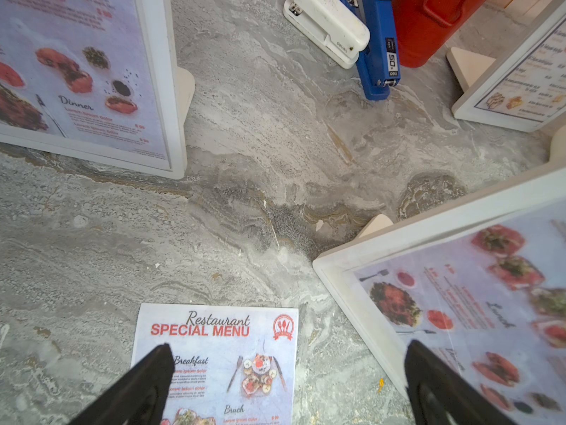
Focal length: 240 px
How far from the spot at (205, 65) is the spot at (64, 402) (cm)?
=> 29.6 cm
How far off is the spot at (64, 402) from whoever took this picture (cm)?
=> 17.5 cm
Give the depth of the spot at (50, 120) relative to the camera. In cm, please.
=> 17.4 cm
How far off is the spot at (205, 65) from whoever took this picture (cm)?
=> 25.2 cm
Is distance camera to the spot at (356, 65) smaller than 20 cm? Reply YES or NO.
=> NO
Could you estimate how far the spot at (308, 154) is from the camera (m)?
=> 0.262 m
